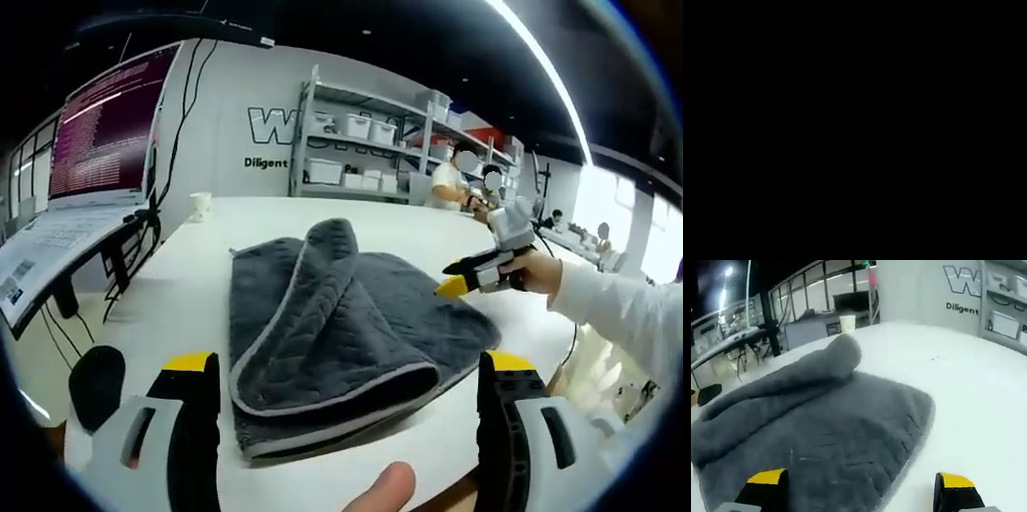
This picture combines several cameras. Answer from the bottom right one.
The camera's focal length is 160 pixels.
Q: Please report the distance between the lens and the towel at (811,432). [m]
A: 0.175 m
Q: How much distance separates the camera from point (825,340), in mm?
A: 626 mm
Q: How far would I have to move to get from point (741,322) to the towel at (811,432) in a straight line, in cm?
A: 410.7 cm
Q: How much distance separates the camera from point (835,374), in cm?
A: 23.7 cm
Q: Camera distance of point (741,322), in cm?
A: 277.5 cm
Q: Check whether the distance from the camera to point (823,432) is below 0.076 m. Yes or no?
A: no
